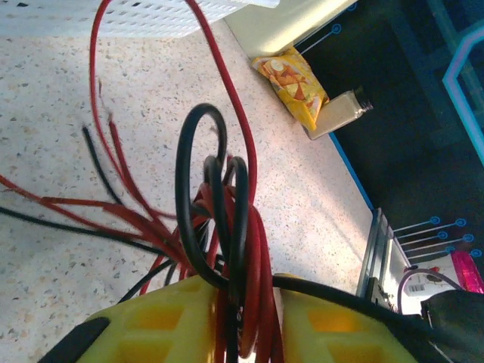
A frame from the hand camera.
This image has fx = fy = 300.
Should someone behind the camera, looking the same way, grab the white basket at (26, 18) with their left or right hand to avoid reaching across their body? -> left
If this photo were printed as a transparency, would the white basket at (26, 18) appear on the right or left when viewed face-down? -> right
